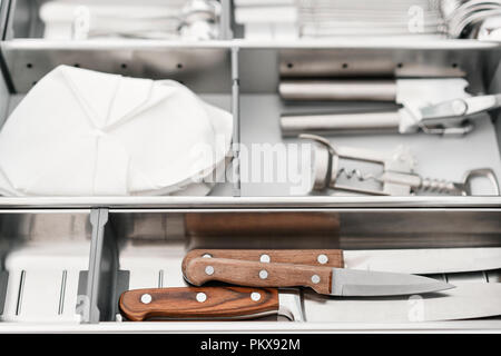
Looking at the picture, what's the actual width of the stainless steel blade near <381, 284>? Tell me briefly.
About 1.7 centimeters across.
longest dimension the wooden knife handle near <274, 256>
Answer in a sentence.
My estimate is 11.6 centimeters.
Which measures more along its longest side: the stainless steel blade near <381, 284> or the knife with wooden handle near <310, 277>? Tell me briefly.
The knife with wooden handle, in real size.
